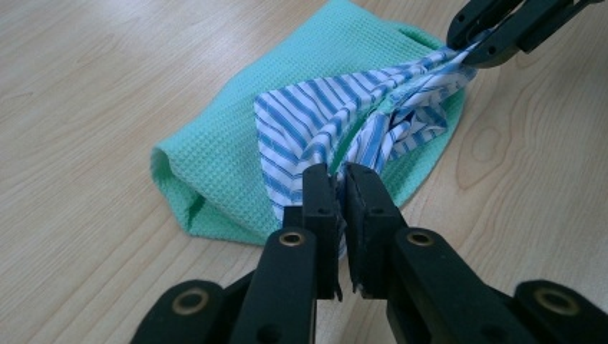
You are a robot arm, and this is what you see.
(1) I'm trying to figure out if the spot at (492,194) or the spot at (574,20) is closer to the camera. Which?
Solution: the spot at (492,194)
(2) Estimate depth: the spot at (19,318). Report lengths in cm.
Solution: 14.4cm
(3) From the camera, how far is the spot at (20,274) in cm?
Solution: 15.5cm
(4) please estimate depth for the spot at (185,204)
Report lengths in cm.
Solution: 15.6cm
